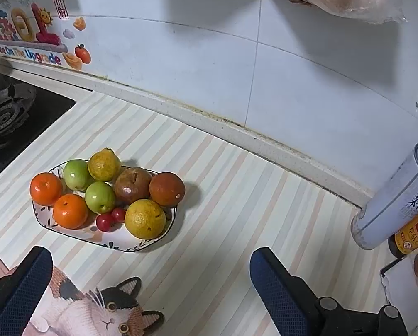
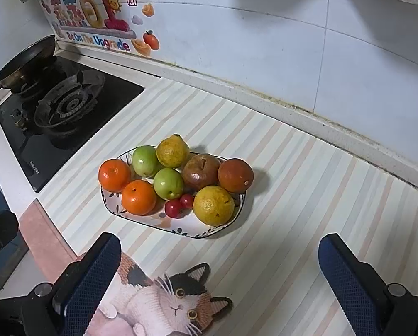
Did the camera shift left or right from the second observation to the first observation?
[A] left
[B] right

B

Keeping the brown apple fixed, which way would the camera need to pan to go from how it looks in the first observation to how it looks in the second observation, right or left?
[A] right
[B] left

B

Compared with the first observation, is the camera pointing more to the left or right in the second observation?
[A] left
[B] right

A

